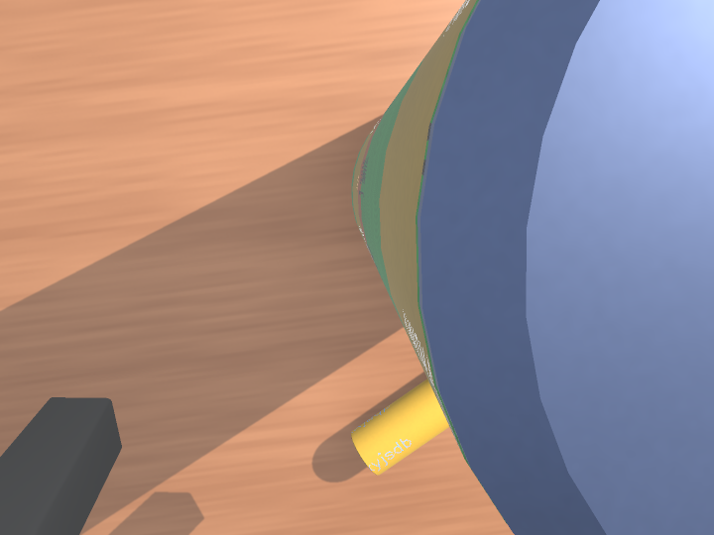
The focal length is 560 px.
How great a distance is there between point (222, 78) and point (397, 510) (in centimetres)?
13.6

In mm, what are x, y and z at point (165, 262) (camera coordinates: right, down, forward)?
(-54, -2, 158)

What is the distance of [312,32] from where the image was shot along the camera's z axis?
150mm

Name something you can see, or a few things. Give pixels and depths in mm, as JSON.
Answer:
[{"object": "can", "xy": [560, 255], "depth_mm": 24}, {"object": "battery", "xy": [400, 429], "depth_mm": 153}]

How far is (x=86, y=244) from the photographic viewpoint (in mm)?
156

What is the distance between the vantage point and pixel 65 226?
0.155 meters

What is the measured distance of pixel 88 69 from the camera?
0.489ft

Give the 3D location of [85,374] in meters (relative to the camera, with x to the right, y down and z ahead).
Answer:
(-0.078, 0.031, 0.162)

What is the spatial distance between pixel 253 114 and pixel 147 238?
4.5 centimetres

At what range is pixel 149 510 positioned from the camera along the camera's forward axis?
0.169 metres

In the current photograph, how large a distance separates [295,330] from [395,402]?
1.39 inches

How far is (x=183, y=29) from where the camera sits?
148 millimetres

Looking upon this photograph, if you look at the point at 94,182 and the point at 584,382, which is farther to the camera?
the point at 94,182

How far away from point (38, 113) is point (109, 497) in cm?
11.2

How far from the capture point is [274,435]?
16.7cm

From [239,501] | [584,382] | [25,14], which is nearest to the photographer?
[584,382]

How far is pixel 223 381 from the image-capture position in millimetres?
164
